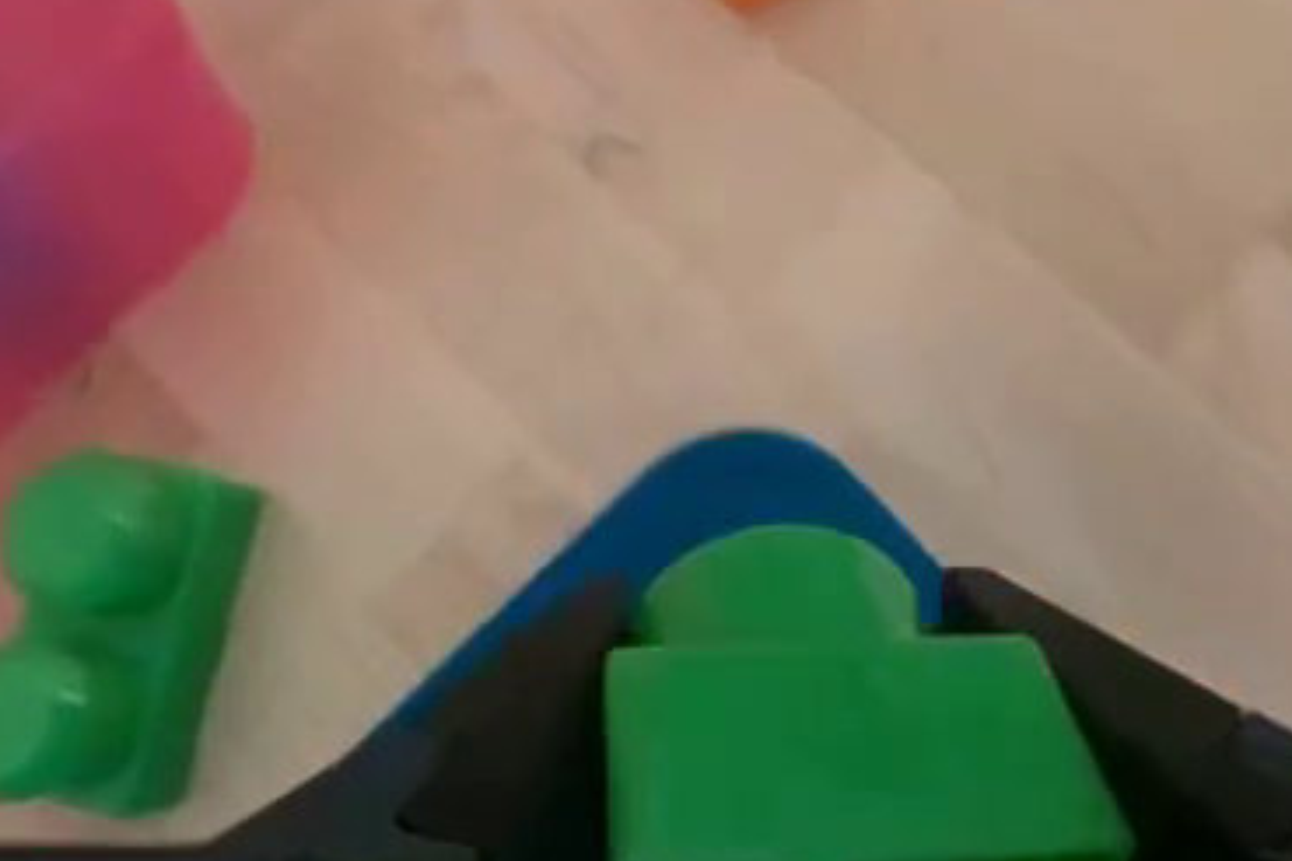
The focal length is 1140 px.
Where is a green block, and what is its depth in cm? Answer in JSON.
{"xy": [842, 782], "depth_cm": 7.0}
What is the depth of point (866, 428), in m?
0.214
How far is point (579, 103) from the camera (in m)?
0.234
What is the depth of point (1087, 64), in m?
0.226
